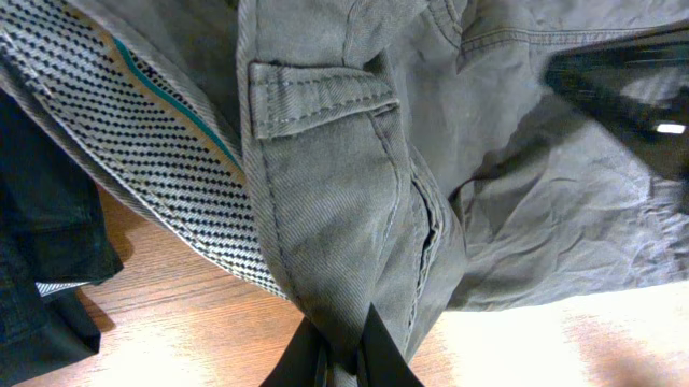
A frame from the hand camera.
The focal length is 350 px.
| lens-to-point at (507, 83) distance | 28.1 cm. |
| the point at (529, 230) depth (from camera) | 30.5 cm. |
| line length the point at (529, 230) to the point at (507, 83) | 12.7 cm. |
